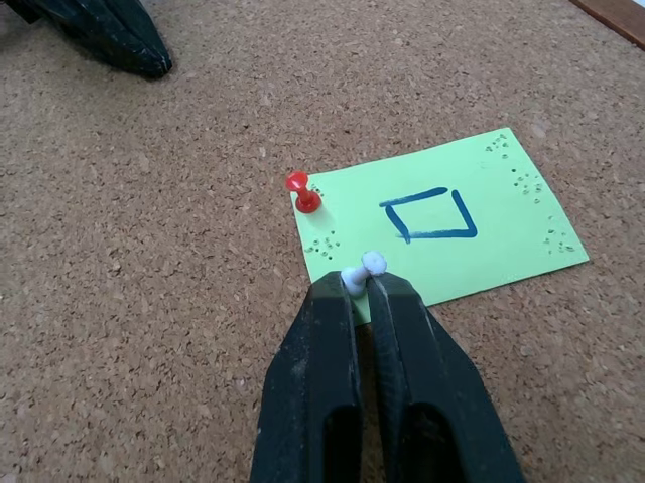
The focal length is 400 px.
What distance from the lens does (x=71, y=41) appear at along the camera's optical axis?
0.174 m

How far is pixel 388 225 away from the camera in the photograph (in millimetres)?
118

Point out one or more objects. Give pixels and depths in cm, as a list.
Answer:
- red pin [299,190]: 11.5 cm
- pale pin [366,269]: 10.0 cm

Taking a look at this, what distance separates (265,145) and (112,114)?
0.063 metres

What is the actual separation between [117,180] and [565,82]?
6.53 inches

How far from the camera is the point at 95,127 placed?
14.6 cm

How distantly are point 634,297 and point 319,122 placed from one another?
0.108 metres

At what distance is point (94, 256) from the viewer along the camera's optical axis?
0.119m

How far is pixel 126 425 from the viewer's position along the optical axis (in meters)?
0.095

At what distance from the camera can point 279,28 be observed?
0.560ft

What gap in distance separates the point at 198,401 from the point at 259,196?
0.205 ft

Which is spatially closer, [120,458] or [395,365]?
[395,365]

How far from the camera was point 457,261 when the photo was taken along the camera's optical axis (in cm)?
11.2

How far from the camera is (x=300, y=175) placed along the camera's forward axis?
0.115 metres

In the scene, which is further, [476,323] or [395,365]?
[476,323]

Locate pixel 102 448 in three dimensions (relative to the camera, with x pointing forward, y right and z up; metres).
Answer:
(0.092, -0.051, -0.049)

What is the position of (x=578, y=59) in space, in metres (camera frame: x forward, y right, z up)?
(0.152, 0.102, 0.071)

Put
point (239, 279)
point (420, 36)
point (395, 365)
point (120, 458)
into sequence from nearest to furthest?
point (395, 365) < point (120, 458) < point (239, 279) < point (420, 36)
